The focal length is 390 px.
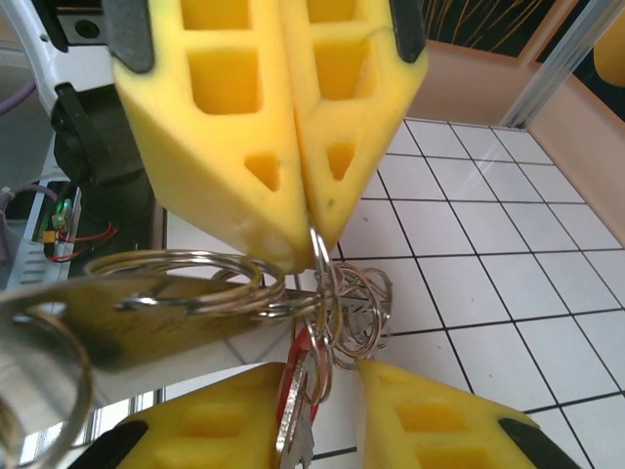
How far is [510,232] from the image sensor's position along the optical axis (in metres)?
0.576

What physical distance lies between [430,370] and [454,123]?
51.5 centimetres

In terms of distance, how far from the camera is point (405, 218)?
0.535 m

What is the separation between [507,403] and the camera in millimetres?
399

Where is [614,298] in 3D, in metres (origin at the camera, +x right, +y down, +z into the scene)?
(0.431, 0.085, 0.544)

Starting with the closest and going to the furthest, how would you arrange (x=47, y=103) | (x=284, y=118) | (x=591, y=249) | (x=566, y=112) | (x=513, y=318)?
(x=284, y=118), (x=47, y=103), (x=513, y=318), (x=591, y=249), (x=566, y=112)

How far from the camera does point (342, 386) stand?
1.200 feet

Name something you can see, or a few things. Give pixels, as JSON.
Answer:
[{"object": "red-headed key", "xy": [295, 408]}]

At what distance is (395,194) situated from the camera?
561mm

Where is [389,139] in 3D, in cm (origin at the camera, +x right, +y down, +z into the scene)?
(1.3, -1.7, 6.5)

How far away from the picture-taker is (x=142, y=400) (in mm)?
316

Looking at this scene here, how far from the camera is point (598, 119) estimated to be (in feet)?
2.304

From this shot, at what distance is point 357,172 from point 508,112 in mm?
925

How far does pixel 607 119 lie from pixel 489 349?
1.761 ft

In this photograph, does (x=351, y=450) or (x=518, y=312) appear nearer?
(x=351, y=450)

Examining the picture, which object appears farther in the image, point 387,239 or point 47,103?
point 387,239

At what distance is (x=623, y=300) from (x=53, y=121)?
2.372 ft

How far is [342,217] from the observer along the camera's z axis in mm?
61
